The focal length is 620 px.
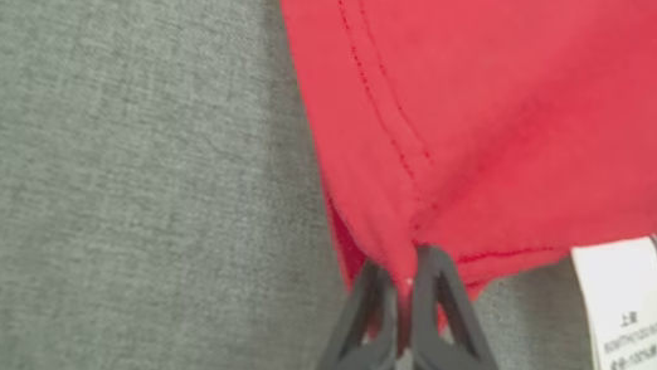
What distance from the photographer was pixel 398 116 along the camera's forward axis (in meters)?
0.123

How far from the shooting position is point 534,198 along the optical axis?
0.126 m

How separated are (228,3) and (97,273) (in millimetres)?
62

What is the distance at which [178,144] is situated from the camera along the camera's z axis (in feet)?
0.393

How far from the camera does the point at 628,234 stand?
5.05 inches

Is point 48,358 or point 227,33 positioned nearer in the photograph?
point 48,358

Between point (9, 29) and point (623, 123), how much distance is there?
0.133 meters

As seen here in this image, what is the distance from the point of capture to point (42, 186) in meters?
0.111

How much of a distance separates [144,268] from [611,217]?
0.314ft

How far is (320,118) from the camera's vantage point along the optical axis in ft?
0.393

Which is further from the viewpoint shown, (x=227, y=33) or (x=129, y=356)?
(x=227, y=33)

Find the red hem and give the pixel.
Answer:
[402, 180]

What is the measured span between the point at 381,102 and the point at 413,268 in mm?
41

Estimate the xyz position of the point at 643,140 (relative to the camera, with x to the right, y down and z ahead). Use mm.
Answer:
(76, -11, 142)

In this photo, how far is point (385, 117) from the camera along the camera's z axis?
0.400 feet

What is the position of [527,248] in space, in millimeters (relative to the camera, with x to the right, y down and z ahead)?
(40, 13, 119)

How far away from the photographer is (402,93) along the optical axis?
12.7cm

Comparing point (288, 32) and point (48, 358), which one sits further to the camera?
point (288, 32)
